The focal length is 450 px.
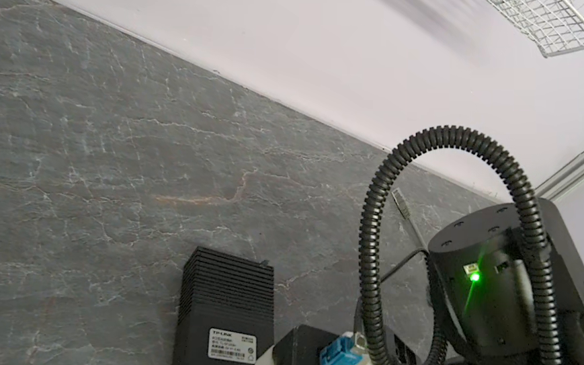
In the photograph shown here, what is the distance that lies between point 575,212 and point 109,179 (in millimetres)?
821

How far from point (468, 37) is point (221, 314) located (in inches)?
18.86

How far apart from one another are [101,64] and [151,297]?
227 millimetres

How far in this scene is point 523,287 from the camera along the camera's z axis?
0.193 metres

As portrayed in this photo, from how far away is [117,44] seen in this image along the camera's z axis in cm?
49.3

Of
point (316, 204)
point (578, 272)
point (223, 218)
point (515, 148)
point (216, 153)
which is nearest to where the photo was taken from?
point (578, 272)

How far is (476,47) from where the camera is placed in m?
0.611

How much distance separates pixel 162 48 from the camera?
1.788 feet

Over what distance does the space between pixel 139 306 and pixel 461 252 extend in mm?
238

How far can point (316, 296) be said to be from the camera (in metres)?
0.439

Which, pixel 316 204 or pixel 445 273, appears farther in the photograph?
pixel 316 204

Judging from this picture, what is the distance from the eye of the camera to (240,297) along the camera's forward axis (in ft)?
1.191

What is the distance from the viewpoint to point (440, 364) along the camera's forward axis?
0.244 meters

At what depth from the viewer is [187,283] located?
361 mm

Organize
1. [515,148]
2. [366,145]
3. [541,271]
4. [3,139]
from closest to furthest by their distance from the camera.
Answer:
1. [541,271]
2. [3,139]
3. [366,145]
4. [515,148]

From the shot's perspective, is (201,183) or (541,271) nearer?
(541,271)

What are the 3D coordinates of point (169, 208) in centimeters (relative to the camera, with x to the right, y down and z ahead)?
(-10.0, 2.1, 41.0)

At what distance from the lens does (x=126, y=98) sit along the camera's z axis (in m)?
0.456

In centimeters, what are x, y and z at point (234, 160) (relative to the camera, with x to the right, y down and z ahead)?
(-5.5, -2.1, 48.7)

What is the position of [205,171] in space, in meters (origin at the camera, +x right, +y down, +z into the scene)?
(-0.078, -0.009, 0.457)

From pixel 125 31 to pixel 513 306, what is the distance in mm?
464

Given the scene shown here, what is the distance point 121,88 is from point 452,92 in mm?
450

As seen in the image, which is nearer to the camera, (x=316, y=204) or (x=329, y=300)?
(x=329, y=300)
